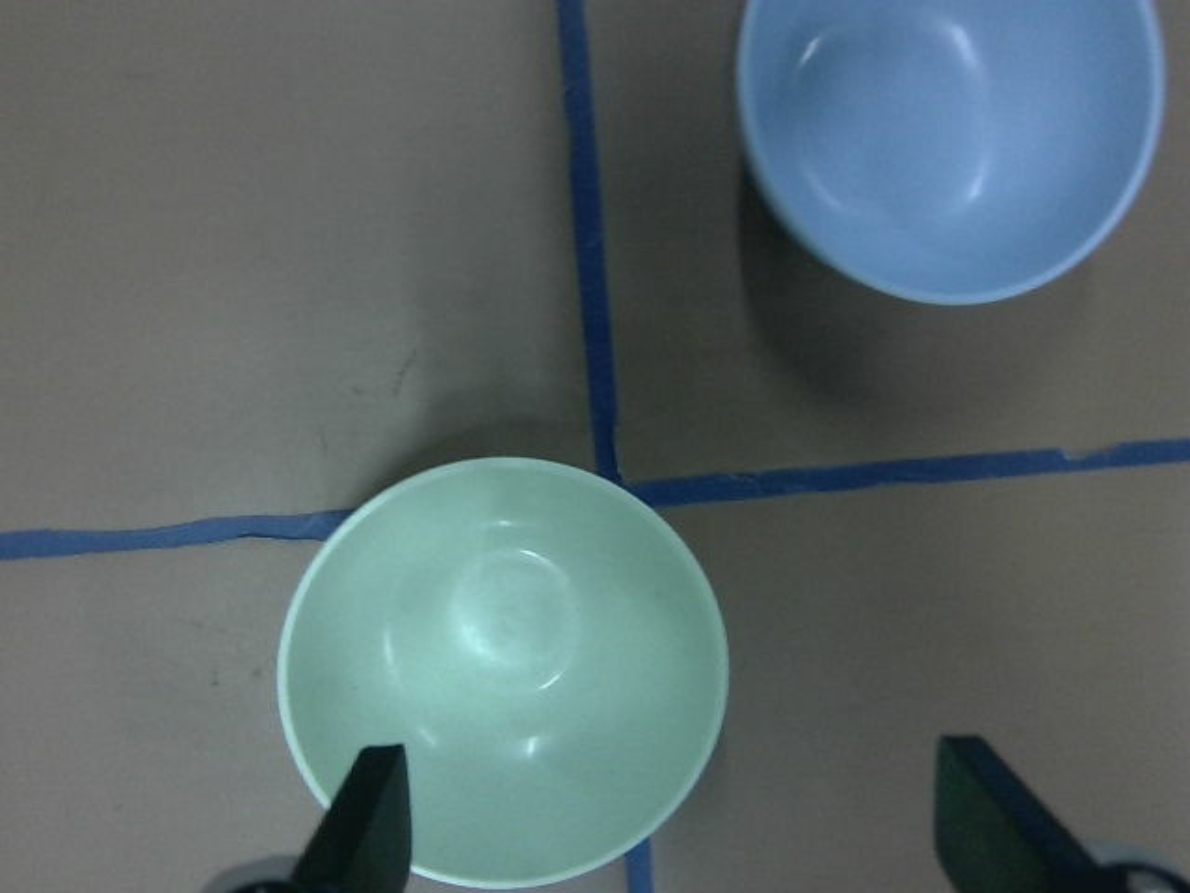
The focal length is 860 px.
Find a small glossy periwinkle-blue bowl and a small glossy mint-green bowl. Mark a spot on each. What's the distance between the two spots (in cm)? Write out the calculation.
Small glossy periwinkle-blue bowl: at (949, 138), depth: about 30.8 cm
Small glossy mint-green bowl: at (502, 670), depth: about 31.9 cm
Gap across the image: about 25.1 cm
Depth gap = 31.9 - 30.8 = 1.1 cm
Distance = sqrt(gap across the image^2 + depth gap^2) = sqrt(25.1^2 + 1.1^2) = 25.1 cm
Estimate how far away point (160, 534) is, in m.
0.306
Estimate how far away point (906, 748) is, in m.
0.345
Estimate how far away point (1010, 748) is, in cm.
35.1
